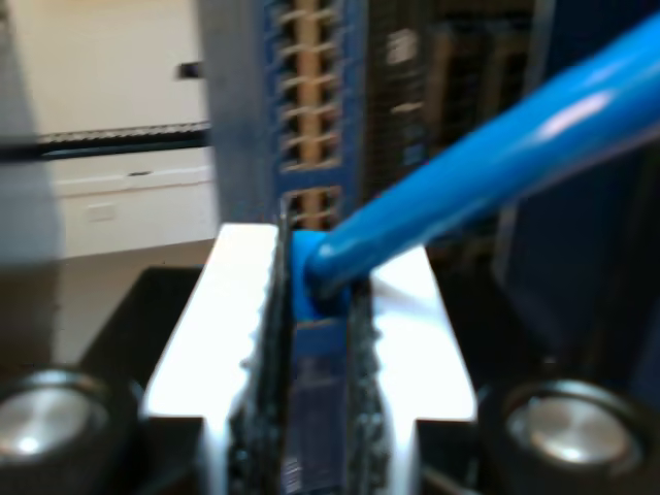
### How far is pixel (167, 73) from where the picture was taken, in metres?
~2.58 metres

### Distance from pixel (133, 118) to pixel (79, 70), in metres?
~0.26 metres

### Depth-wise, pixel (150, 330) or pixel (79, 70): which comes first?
pixel (150, 330)

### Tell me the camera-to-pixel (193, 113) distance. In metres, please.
~2.66 metres

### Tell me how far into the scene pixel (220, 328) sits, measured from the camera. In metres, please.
~0.08 metres

